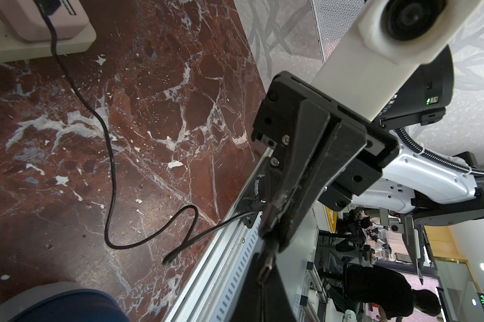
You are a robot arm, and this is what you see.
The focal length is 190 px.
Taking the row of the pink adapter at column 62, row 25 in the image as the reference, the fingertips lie below it.
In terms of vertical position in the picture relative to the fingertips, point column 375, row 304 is further down.
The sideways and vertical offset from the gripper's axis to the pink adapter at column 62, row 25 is 16 cm to the left and 11 cm up.
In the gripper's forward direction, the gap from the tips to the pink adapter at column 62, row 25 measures 12 cm.
